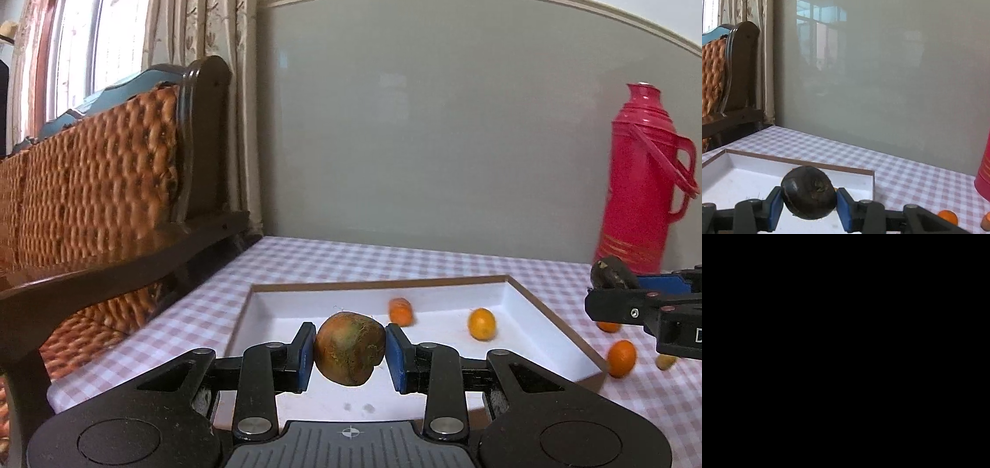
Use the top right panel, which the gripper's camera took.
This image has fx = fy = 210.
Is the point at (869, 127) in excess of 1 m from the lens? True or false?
False.
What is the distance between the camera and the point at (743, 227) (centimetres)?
Depth: 6.2 cm.
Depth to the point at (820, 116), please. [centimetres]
Roughly 71.8 cm from the viewpoint.
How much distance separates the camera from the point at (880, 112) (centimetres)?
It's 61.6 cm away.
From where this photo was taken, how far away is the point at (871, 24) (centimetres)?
57.8 cm, roughly.
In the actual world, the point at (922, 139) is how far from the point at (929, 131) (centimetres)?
~3.1 cm
